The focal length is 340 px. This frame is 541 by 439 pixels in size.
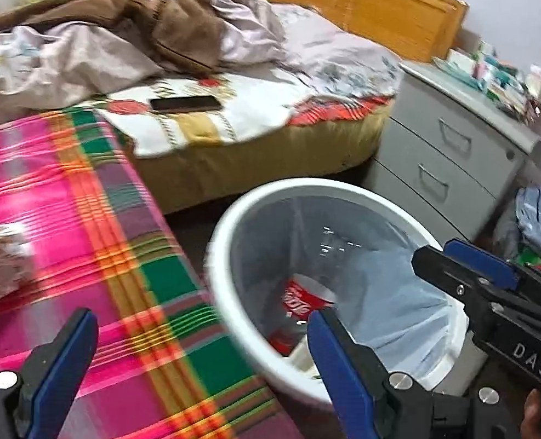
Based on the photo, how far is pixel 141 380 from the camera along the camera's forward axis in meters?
0.179

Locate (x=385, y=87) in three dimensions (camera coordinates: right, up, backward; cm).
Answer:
(36.5, 39.3, -93.8)

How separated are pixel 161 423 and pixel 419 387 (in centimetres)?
15.3

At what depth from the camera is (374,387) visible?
0.074 metres

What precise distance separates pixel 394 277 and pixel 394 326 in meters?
0.055

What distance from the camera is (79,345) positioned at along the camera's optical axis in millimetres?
86

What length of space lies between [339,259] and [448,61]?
896mm

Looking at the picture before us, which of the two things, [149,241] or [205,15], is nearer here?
[149,241]

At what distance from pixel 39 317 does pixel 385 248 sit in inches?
13.60

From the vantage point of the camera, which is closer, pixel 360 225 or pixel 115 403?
pixel 115 403

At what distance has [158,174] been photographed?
0.602m

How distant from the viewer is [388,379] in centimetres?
7.6

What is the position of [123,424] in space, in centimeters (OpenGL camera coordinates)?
(-7.8, -11.9, -15.5)

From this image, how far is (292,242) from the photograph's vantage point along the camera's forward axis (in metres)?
0.391

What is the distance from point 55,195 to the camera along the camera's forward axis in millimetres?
270

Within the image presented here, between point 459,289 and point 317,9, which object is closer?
point 459,289

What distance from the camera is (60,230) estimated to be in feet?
0.800
